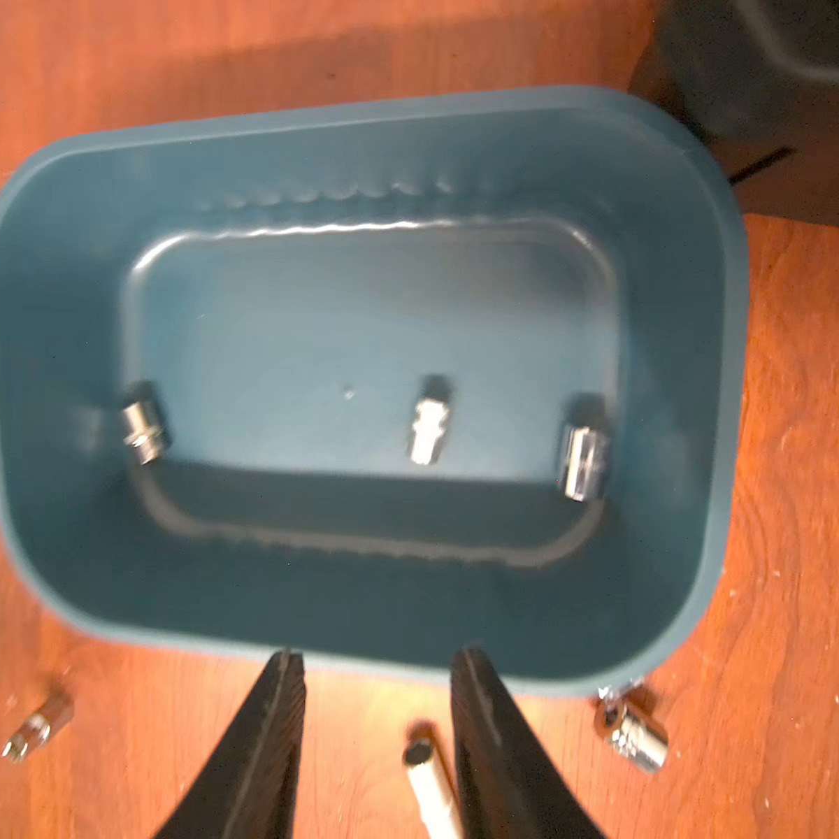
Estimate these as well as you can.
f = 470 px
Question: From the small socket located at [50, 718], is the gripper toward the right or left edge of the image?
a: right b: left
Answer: a

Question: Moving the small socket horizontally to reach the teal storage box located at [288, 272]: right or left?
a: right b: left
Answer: a

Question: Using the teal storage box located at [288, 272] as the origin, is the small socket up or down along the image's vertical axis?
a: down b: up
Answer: a

